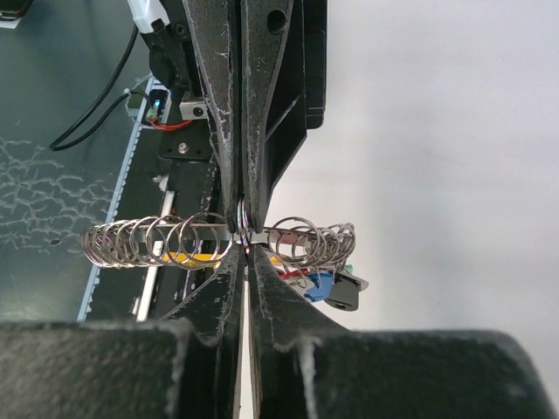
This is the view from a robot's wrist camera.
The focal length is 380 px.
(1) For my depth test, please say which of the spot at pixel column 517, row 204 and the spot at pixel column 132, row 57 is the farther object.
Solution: spot at pixel column 132, row 57
